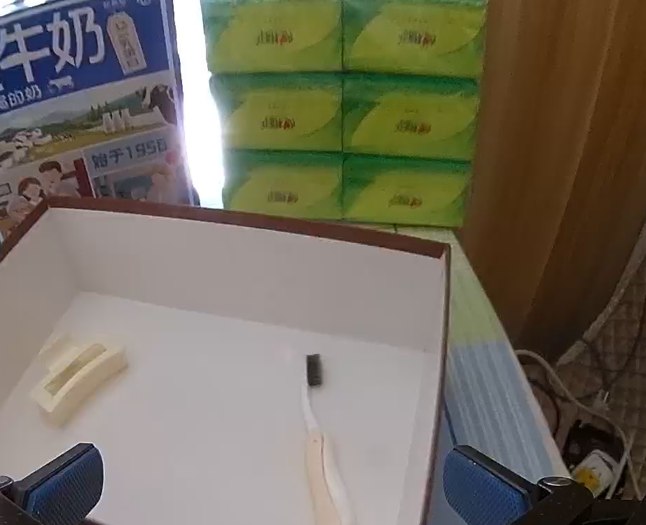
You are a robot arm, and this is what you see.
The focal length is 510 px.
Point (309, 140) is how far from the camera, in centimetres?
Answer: 51.8 cm or so.
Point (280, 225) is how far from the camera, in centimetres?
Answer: 38.7 cm or so.
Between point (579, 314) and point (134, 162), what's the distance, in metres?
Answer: It's about 0.825 m.
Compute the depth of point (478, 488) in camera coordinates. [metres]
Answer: 0.107 m or so.
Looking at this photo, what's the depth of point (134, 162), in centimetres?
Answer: Roughly 49.3 cm from the viewpoint.
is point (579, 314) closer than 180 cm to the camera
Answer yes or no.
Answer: yes
